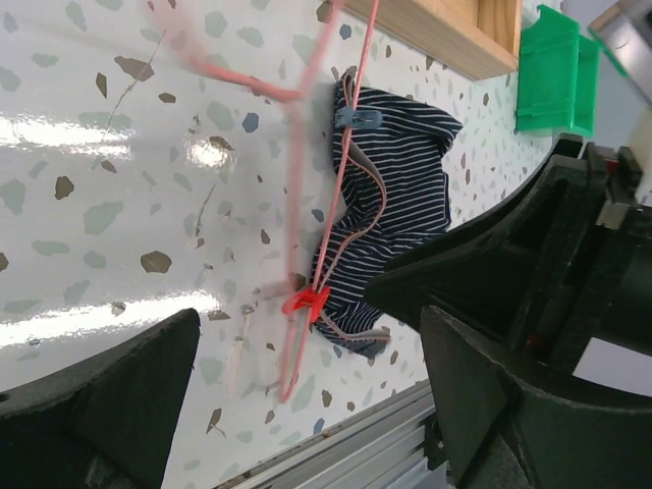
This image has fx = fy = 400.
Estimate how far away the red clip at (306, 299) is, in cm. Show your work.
Physical size ≈ 2.5 cm
Opposite edges: (294, 294), (322, 307)
Apparent size = √((322 - 294)² + (307 - 294)²) = 31 px
Depth = focal length × physical size / apparent size = 400 × 2.5 / 31 = 32.3 cm
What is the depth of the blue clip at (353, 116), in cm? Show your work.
Physical size ≈ 4.1 cm
Opposite edges: (335, 115), (381, 120)
Apparent size = √((381 - 335)² + (120 - 115)²) = 46 px
Depth = focal length × physical size / apparent size = 400 × 4.1 / 46 = 35.7 cm
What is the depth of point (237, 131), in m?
0.278
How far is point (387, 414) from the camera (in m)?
0.435
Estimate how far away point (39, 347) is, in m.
0.207
